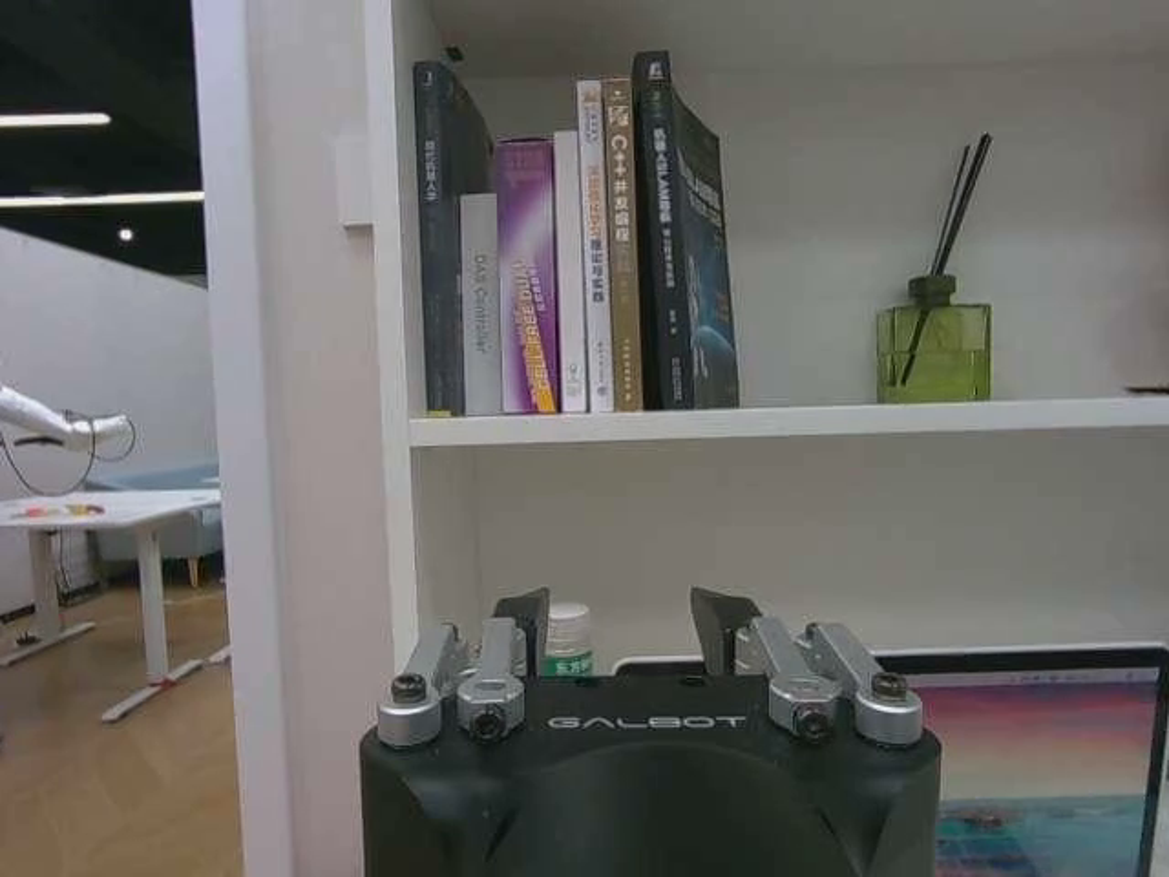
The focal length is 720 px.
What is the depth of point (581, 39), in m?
0.622
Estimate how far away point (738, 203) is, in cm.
69.3
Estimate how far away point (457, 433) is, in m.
0.474
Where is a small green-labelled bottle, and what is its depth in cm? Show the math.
Position in the image: (932, 338)
Edges: (877, 338), (990, 338)
Apparent size = 990 - 877 = 113 px
Physical size ≈ 9.9 cm
Distance = focal length × physical size / apparent size = 720 × 9.9 / 113 = 63.1 cm
